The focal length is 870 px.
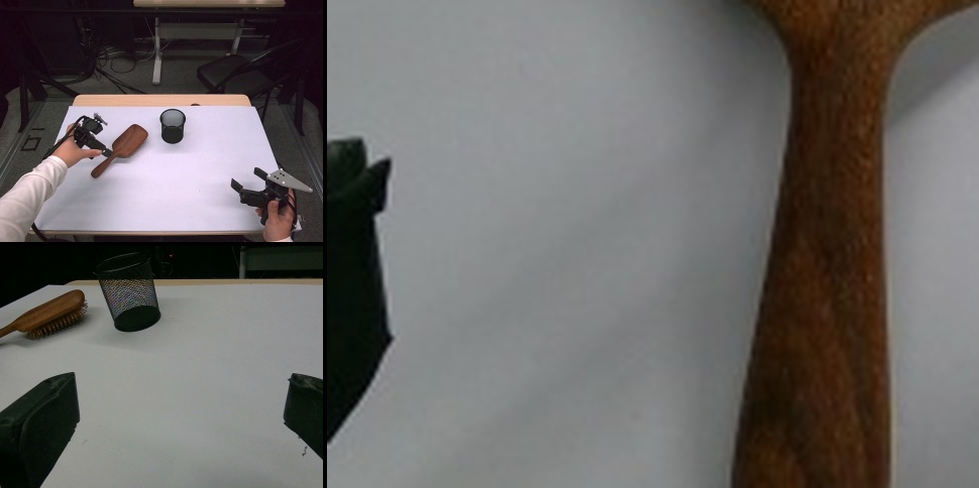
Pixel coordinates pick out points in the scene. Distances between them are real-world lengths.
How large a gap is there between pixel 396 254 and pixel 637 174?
5.3 centimetres

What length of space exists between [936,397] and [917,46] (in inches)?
2.92

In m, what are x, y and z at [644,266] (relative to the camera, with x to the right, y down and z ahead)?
(-0.001, 0.004, 0.184)

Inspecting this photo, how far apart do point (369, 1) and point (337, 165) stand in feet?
0.359

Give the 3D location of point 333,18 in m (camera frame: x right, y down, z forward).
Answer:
(-0.066, -0.047, 0.184)

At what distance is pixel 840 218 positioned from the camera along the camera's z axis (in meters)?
0.155

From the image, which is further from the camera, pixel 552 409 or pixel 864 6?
pixel 552 409

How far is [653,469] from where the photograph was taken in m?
0.187

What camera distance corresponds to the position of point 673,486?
18.7 cm

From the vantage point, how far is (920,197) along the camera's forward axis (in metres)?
0.178

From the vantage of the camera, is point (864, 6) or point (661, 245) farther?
point (661, 245)

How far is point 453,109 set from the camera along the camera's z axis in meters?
0.184

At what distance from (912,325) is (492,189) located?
93 mm

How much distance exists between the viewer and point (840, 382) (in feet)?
0.524

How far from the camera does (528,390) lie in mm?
188

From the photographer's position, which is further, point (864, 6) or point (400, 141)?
point (400, 141)

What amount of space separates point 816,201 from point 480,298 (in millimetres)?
75

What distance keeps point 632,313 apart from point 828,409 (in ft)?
0.153

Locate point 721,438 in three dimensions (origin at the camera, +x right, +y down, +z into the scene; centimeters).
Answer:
(1.5, 4.1, 18.6)

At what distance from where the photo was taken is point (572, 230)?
18.4 centimetres

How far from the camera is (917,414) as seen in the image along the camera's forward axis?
0.182 m
